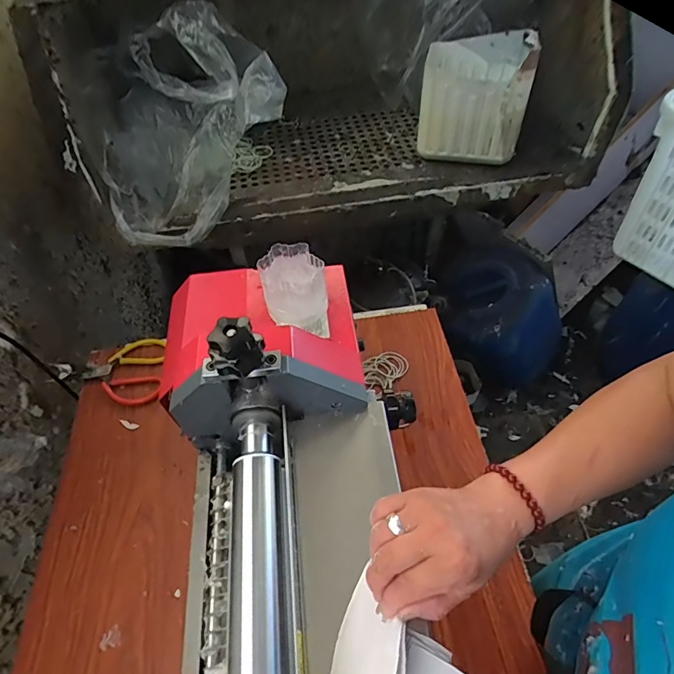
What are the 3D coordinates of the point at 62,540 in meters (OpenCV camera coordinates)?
(-0.360, 0.268, 0.576)

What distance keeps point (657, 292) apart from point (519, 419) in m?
0.531

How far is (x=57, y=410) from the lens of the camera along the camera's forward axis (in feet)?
2.754

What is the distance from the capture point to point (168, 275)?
1604 mm

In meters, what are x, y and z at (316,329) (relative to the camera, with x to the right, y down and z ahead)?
(-0.024, -0.009, 0.528)

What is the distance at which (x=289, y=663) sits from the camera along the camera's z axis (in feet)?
1.021

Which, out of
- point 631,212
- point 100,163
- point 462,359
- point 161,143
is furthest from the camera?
point 462,359

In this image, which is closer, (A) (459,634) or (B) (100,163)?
(A) (459,634)

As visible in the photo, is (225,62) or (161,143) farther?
(161,143)

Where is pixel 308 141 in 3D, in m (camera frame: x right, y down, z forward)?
(-0.063, -0.445, 1.002)

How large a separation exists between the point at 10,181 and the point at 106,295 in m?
0.378

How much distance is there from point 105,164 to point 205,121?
192 millimetres

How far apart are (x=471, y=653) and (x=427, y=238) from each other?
1.119 meters

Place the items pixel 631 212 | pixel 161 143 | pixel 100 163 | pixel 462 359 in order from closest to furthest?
pixel 100 163 < pixel 161 143 < pixel 631 212 < pixel 462 359

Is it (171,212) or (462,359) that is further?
(462,359)

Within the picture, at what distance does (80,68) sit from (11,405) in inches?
23.80

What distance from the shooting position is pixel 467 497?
1.154ft

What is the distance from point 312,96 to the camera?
1124mm

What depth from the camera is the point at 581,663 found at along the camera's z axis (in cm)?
32.3

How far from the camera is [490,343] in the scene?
1.210 m

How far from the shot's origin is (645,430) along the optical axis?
36.5cm

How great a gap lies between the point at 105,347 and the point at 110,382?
403 millimetres

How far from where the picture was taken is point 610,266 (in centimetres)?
152.0
